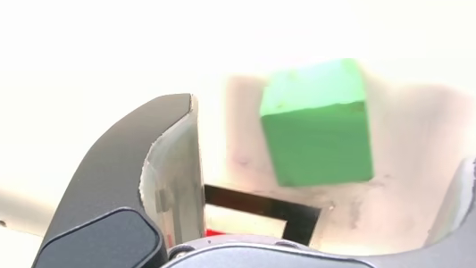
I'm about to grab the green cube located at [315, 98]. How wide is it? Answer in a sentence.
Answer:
The width of the green cube located at [315, 98] is 1.5 inches.
